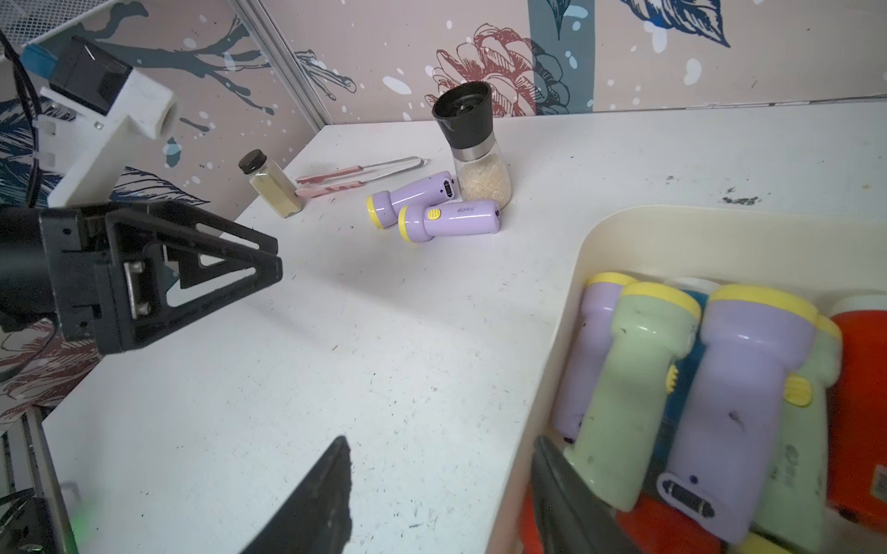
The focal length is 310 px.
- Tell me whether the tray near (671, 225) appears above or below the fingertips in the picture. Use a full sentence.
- The tray near (671, 225) appears above the fingertips in the picture.
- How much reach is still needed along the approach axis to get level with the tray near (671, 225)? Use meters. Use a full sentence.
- In the gripper's forward direction, the gap from the tips to the tray near (671, 225) measures 0.164m.
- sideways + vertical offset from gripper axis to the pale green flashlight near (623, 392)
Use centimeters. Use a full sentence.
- The in-plane displacement from the gripper axis to the pale green flashlight near (623, 392) amounts to 10.4cm to the right and 4.9cm down.
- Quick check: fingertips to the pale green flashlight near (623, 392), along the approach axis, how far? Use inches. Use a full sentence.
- Along where the gripper points, the separation between its tips and the pale green flashlight near (623, 392) is 2.7in.
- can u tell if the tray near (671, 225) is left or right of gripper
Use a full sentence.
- Measured against the claw, the tray near (671, 225) lies right.
